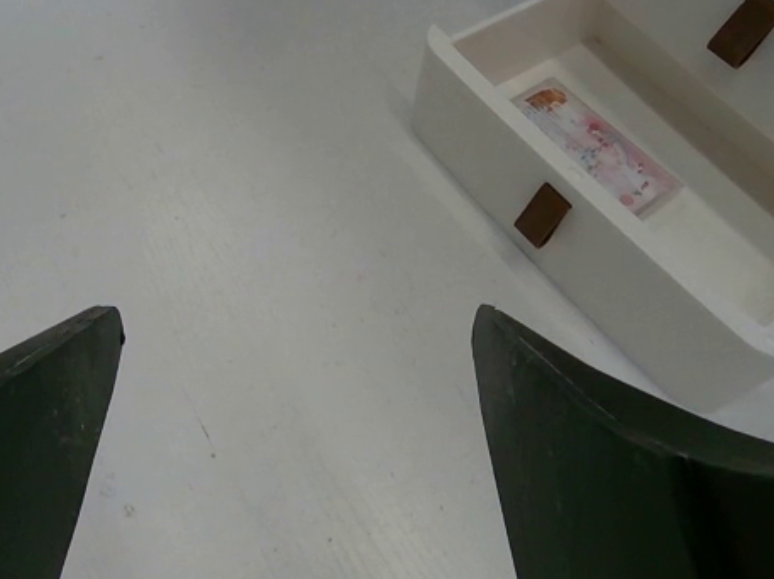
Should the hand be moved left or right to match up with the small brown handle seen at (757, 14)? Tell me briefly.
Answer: That's right.
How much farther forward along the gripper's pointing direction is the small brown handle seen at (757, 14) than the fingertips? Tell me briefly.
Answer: That'd be 23.3 cm.
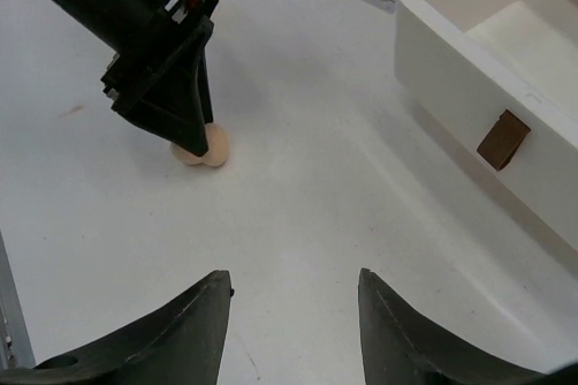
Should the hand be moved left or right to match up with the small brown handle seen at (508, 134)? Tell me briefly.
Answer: That's right.
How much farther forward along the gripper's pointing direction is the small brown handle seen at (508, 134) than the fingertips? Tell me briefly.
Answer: That'd be 14.3 cm.
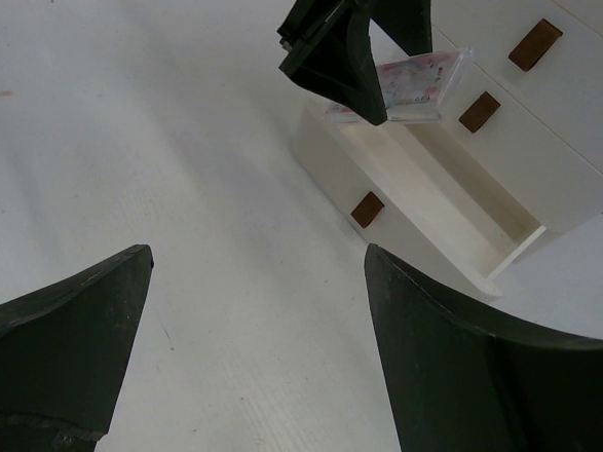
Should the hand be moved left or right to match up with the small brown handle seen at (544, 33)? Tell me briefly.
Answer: That's right.
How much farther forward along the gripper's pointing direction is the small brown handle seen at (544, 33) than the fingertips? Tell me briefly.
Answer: That'd be 23.0 cm.
